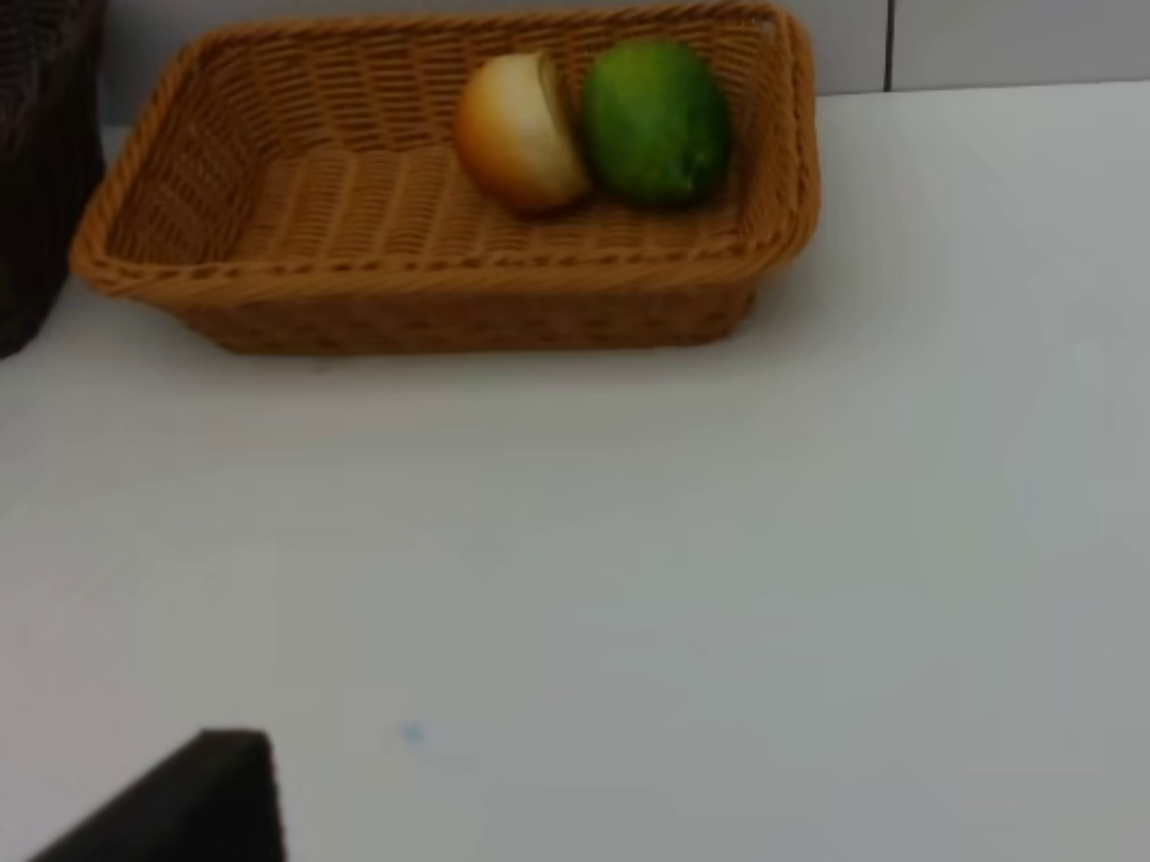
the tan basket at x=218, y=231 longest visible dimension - 0.278 m
